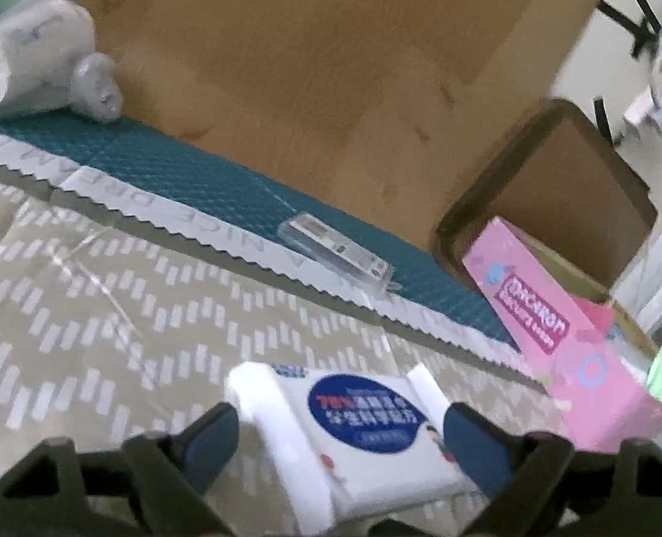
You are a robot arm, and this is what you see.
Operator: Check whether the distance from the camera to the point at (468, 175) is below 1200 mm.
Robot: yes
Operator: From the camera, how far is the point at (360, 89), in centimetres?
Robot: Somewhere near 45.1 cm.
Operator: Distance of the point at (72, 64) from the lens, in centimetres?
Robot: Maybe 28.1 cm.
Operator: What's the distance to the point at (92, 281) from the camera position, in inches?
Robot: 6.8 in or so.
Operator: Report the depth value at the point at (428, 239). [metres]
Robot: The depth is 0.558 m.
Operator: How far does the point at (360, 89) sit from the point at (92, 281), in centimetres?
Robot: It comes to 36.5 cm.
